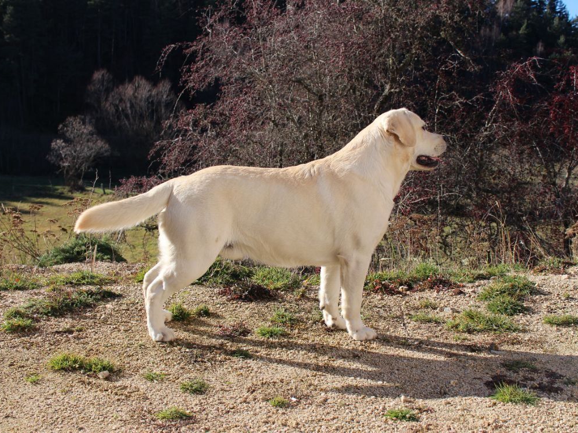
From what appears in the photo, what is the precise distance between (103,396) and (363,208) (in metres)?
2.49

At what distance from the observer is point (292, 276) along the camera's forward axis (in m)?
6.38

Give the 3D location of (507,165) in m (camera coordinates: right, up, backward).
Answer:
(3.99, 0.93, -9.53)

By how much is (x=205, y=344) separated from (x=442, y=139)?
9.50ft

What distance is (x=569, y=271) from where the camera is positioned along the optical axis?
626 cm

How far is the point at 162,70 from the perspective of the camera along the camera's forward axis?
4306 centimetres

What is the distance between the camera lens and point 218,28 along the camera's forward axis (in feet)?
31.7

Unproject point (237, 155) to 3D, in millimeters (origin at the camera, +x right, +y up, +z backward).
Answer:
(-965, 1148, -9773)

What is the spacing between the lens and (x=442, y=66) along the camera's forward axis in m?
9.52

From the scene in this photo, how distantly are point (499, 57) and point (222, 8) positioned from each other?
17.8 feet

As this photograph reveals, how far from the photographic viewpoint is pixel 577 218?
8706 millimetres

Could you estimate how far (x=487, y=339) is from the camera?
15.6ft

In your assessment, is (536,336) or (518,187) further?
(518,187)

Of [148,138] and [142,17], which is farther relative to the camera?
[142,17]

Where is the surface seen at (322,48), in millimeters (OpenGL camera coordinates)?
(598, 2991, -9305)

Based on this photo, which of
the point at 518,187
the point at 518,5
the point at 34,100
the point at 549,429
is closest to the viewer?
the point at 549,429

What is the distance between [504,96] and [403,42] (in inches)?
78.3

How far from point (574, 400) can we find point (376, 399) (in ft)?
4.43

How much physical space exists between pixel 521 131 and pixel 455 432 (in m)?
7.18

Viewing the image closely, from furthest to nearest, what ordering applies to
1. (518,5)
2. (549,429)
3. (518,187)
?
(518,5)
(518,187)
(549,429)

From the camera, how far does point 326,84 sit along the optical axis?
9.54 metres

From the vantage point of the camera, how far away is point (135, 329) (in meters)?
4.83

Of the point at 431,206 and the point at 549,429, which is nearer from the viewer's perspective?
the point at 549,429
